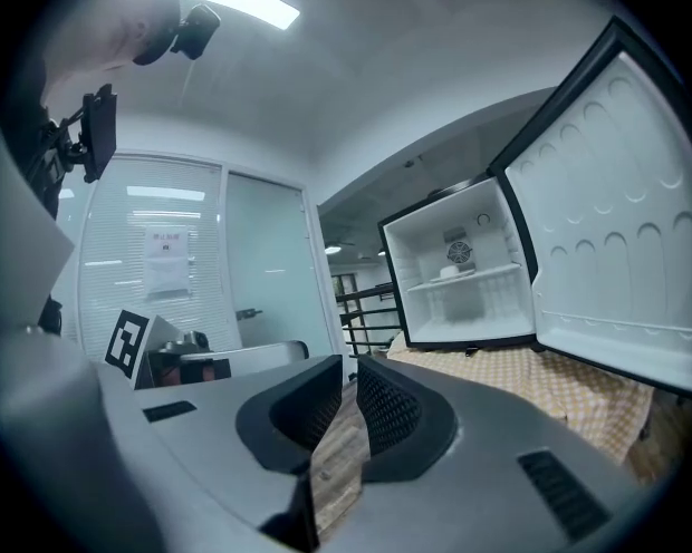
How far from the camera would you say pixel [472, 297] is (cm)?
About 55.3 cm.
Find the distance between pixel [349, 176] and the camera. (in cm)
Somewhere near 169.3 cm.
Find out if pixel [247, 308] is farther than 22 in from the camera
yep
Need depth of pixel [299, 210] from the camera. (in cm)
Around 183.9 cm.
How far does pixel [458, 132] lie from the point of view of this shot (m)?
About 1.042 m.
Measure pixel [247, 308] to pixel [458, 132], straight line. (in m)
Roughly 2.351 m in a straight line.
